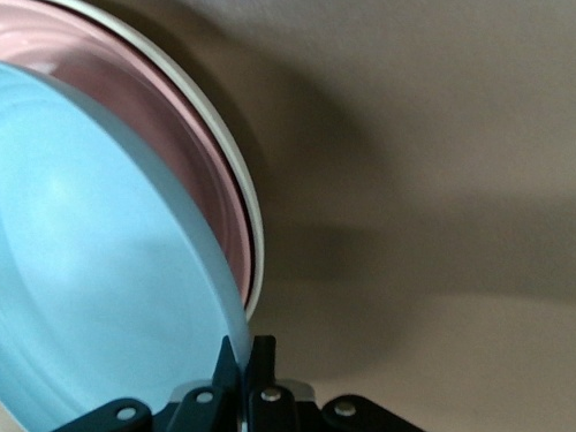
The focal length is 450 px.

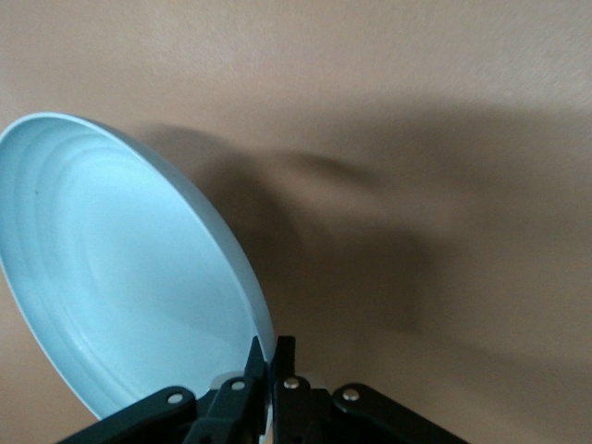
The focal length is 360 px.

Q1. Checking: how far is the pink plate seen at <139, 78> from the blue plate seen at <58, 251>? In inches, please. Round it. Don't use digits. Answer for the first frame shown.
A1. Four inches.

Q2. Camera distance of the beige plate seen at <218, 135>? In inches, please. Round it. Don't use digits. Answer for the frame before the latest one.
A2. Six inches.

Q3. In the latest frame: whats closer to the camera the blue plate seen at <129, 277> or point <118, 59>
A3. The blue plate seen at <129, 277>.

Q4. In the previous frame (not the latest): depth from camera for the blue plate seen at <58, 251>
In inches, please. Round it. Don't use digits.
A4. Eight inches.

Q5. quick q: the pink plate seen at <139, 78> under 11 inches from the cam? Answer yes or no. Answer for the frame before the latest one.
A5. Yes.

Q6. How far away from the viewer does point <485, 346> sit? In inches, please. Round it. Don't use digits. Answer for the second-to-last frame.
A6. Eight inches.

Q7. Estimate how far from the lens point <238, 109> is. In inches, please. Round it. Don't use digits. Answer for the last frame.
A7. Eight inches.

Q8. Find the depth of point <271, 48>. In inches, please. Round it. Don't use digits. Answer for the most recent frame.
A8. Seven inches.

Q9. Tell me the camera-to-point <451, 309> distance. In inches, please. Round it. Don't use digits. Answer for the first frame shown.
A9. Eight inches.

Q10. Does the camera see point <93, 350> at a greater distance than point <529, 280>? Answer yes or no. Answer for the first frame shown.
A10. Yes.

